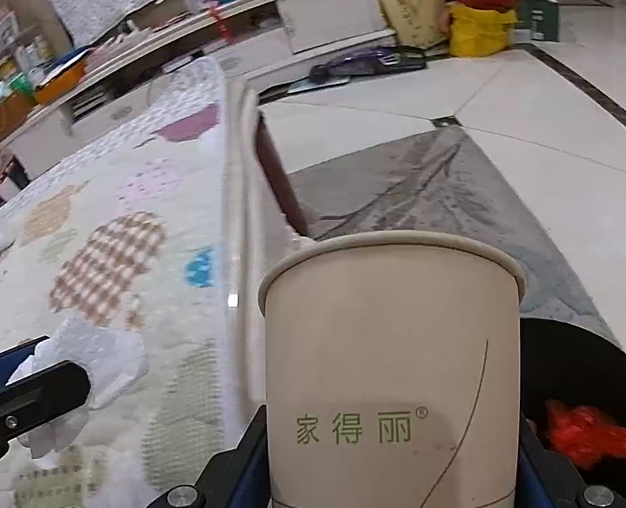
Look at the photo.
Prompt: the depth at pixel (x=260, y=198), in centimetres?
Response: 37.2

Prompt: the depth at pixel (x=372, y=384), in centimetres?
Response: 7.8

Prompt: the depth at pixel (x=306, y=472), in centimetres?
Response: 8.0

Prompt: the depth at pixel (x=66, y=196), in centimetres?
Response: 48.3

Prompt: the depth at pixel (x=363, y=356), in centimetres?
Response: 8.1

